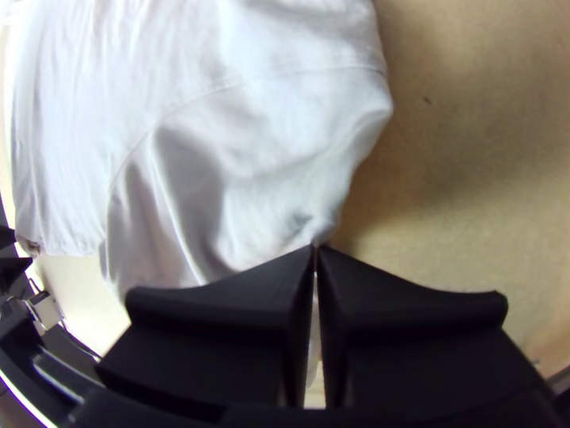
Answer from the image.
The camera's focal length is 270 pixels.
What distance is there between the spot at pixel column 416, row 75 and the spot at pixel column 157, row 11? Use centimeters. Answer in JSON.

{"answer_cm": 14.8}

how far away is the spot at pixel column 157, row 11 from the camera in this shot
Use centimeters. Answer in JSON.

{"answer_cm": 11.5}

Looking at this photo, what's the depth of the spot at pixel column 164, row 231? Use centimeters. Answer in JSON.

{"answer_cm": 15.7}

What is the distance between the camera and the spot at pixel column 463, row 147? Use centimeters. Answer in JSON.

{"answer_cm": 9.3}

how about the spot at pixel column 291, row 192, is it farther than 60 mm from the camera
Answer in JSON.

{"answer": true}

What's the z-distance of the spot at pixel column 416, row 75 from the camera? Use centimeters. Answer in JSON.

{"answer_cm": 8.9}

